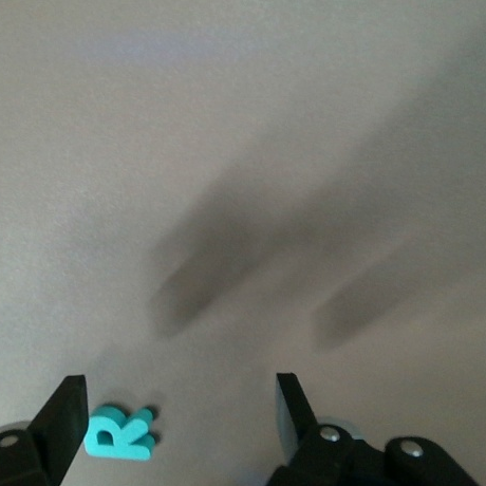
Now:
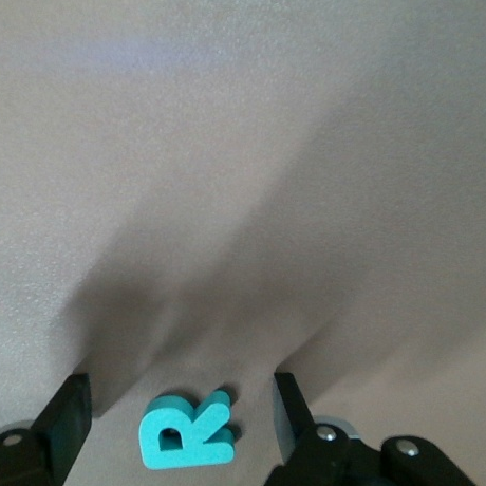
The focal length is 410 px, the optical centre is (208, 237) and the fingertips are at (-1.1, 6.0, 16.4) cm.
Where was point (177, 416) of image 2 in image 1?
[110, 423]
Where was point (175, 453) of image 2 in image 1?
[108, 448]
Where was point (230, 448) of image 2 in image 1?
[147, 450]
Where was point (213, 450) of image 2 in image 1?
[135, 450]
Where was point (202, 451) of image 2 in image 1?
[127, 449]
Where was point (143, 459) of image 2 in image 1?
[85, 448]
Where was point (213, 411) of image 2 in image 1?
[136, 424]
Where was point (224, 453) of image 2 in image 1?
[143, 453]
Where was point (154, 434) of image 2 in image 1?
[94, 433]
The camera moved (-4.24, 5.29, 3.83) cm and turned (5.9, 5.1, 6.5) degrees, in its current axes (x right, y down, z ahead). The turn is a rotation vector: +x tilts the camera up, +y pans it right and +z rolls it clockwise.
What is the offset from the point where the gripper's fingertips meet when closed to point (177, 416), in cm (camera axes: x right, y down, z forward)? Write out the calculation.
In image 1: (110, 423)
Lens distortion: small
With the camera's turn undone = (110, 423) rotated by (-5.9, -5.1, -6.5) degrees = (90, 495)
Disparity in x = 90 - 177 = -87 px
Pixels from centre = 90 - 208 = -118 px
Depth = (focal length * move right - pixels from centre * move ahead) / disparity = (410 * (-4.24) - (-118) * 3.83) / (-87) = (-1738.4 - (-451.94)) / (-87) = -1286.46 / (-87) = 14.8 cm
Right of the camera = (x - centre x) * depth / focal length = (177 - 208) * 14.8 / 410 = -1.1 cm
Down from the camera = (y - centre y) * depth / focal length = (416 - 237) * 14.8 / 410 = 6.5 cm
From the fingertips = (right, down, depth) - fingertips = (-1.1, 6.5, 14.8) - (-1.1, 6.0, 16.4) = (0.0, 0.5, -1.6) cm
Between the fingers? yes
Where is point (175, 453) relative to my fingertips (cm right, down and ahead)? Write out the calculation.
In image 1: (108, 448)
Lens distortion: small
With the camera's turn undone = (108, 448) rotated by (-5.9, -5.1, -6.5) degrees = (90, 524)
Disparity in x = 90 - 175 = -85 px
Pixels from centre = 90 - 208 = -118 px
Depth = (focal length * move right - pixels from centre * move ahead) / disparity = (410 * (-4.24) - (-118) * 3.83) / (-85) = (-1738.4 - (-451.94)) / (-85) = -1286.46 / (-85) = 15.1 cm
Right of the camera = (x - centre x) * depth / focal length = (175 - 208) * 15.1 / 410 = -1.2 cm
Down from the camera = (y - centre y) * depth / focal length = (453 - 237) * 15.1 / 410 = 8.0 cm
From the fingertips = (right, down, depth) - fingertips = (-1.2, 8.0, 15.1) - (-1.1, 6.0, 16.4) = (-0.1, 2.0, -1.3) cm
Between the fingers? no
